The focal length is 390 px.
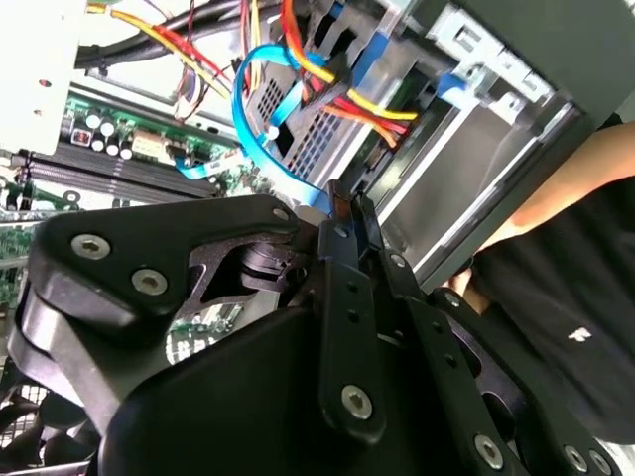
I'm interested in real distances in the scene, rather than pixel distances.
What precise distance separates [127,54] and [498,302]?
685 millimetres

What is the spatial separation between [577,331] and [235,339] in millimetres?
673

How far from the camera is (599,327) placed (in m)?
0.572

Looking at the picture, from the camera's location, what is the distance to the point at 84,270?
0.219ft

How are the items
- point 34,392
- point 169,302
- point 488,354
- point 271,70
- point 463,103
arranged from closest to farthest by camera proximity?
1. point 169,302
2. point 488,354
3. point 463,103
4. point 271,70
5. point 34,392

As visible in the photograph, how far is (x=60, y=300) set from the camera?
67mm

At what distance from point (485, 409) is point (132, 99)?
11.24 inches

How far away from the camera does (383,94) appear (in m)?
0.178

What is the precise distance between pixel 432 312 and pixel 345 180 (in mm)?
114

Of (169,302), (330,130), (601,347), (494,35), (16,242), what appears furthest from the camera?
(601,347)

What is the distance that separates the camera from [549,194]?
1.548 feet

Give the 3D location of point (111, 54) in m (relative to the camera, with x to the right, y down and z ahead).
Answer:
(-0.110, -0.098, 0.210)

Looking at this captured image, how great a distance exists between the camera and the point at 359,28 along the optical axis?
20.7 cm

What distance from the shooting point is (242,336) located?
7.7 centimetres

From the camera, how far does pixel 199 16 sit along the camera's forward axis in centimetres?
20.4

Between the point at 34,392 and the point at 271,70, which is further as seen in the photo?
the point at 34,392

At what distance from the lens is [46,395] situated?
31.5 centimetres

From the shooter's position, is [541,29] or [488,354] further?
[541,29]

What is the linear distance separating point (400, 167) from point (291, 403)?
0.153 metres

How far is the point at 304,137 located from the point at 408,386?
0.573 ft

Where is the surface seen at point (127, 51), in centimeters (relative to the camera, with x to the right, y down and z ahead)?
(-10.3, -10.1, 21.3)

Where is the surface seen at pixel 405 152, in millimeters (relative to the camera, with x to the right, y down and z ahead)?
(41, -39, 180)

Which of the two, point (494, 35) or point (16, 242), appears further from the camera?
point (16, 242)
